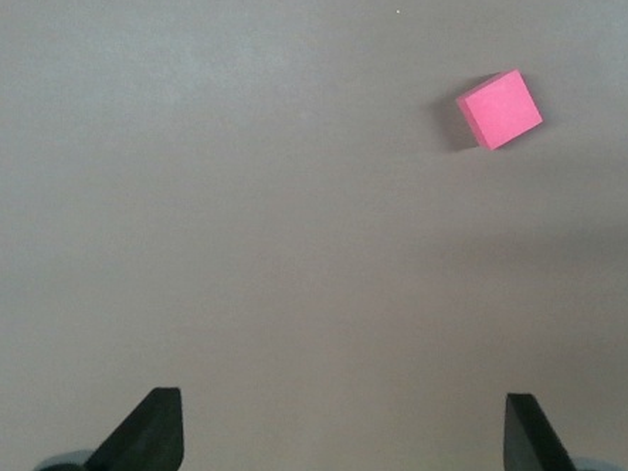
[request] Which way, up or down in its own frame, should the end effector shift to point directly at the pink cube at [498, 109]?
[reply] up
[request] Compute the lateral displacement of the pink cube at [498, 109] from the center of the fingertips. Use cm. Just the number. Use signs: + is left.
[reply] -12.9
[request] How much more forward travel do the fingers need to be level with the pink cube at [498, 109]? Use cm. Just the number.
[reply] 39.8
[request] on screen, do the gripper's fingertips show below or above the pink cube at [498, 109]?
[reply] below
